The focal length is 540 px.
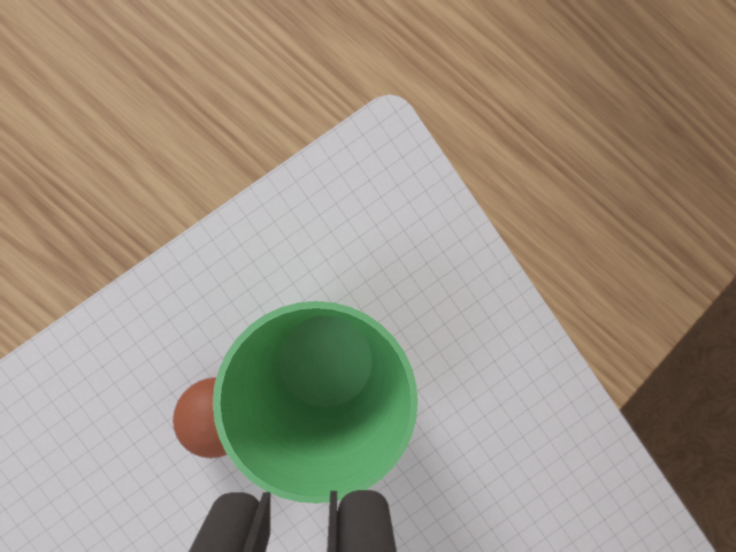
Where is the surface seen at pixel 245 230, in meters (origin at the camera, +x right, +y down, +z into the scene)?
(-0.071, -0.026, 0.314)

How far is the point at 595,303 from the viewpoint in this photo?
32.3 cm

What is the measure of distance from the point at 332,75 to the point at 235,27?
0.06 metres

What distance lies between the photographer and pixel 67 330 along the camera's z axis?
1.027 ft

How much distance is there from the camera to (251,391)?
0.26 meters

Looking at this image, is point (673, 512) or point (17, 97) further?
point (673, 512)

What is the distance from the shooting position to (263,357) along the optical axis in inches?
11.00

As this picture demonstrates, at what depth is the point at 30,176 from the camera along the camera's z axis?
1.016 feet

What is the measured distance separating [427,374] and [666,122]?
20.5 centimetres

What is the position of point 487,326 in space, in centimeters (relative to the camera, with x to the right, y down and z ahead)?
(7.0, 3.0, 32.1)

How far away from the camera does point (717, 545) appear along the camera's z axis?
62.9cm

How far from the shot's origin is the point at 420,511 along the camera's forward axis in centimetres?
32.4

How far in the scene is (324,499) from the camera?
227 millimetres

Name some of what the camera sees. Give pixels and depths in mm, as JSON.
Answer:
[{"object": "cup", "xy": [315, 401], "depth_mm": 315}, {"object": "ball", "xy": [198, 421], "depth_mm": 275}]

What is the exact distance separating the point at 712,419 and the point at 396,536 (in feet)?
2.13
